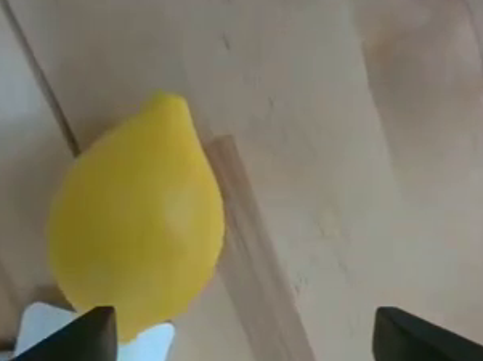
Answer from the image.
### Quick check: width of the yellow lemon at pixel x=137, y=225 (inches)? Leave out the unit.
2.0

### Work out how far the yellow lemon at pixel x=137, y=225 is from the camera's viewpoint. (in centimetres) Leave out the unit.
12.6

